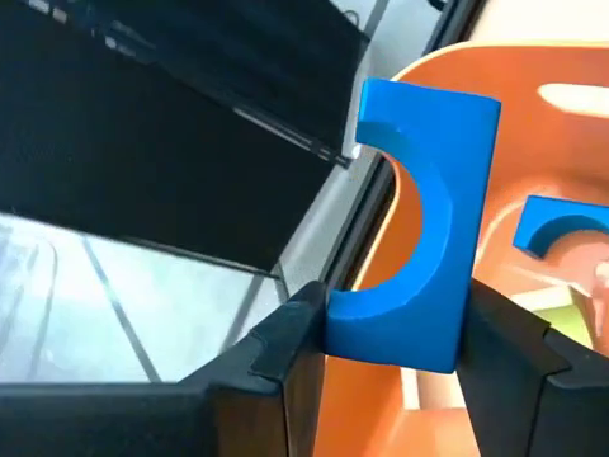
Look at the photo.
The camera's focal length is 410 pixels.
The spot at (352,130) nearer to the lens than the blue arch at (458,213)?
No.
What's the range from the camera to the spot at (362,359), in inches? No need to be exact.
Estimated at 3 inches.
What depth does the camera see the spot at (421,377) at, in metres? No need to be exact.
About 0.23 metres.
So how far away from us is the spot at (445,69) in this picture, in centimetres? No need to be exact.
17 centimetres or so.
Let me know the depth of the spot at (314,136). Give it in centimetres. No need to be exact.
About 145 centimetres.
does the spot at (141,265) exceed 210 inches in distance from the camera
No.
